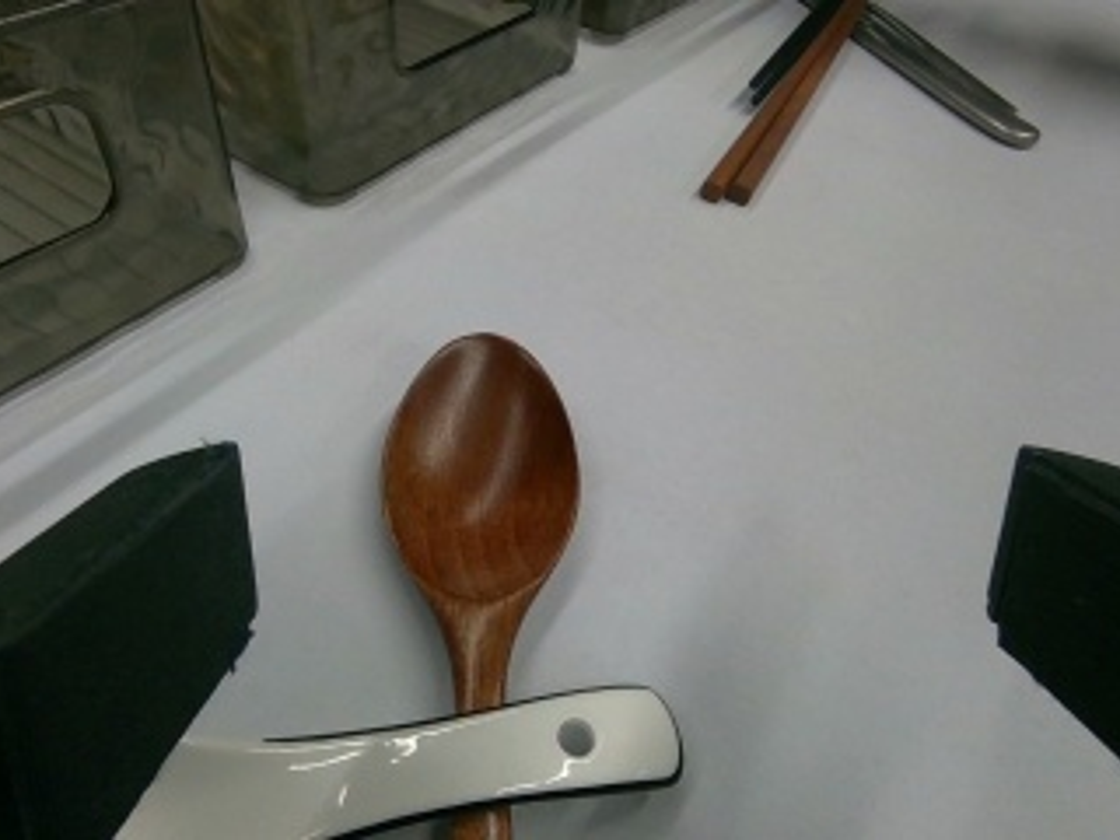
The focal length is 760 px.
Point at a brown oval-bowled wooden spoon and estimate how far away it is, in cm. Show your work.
Position in the image: (481, 474)
Opposite edges: (396, 542), (576, 497)
Span in pixels = √((576 - 396)² + (542 - 497)²) = 186 px
Physical span ≈ 3.9 cm
Depth = focal length × physical span / span in pixels = 760 × 3.9 / 186 = 15.9 cm
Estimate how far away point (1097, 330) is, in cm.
24.2
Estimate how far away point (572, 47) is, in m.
0.314
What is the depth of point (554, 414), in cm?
17.4
